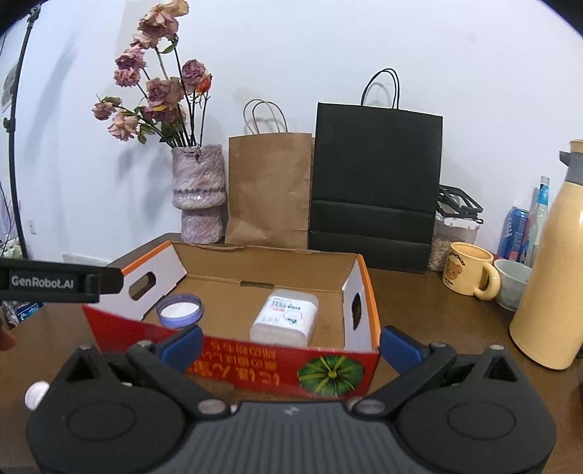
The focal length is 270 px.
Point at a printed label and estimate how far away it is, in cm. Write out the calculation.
Position in the image: (285, 316)
Edge pixels: (263, 307), (312, 320)
Apparent size = √((312 - 263)² + (320 - 307)²) = 51 px
True size ≈ 6.2 cm
Distance = focal length · true size / apparent size = 270 · 6.2 / 51 = 32.8 cm
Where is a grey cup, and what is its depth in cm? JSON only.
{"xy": [512, 279], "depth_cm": 36.6}
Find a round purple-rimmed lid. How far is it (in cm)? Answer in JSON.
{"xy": [179, 310], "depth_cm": 37.4}
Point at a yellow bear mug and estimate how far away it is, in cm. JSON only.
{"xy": [468, 270], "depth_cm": 43.4}
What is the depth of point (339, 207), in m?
0.538
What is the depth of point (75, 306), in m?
0.363
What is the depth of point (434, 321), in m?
0.377
